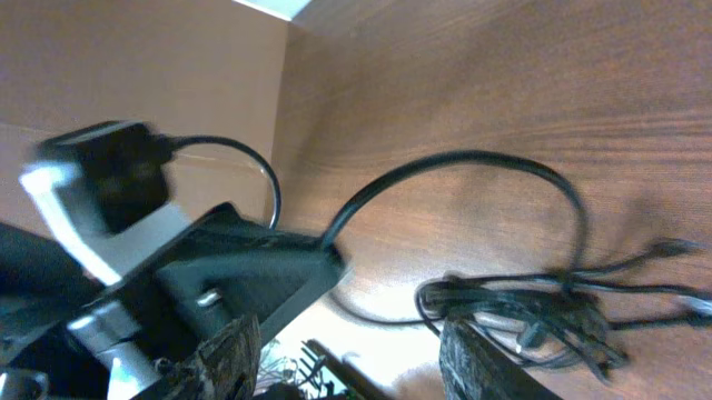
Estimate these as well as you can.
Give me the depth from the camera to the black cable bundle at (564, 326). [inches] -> 11.6 inches
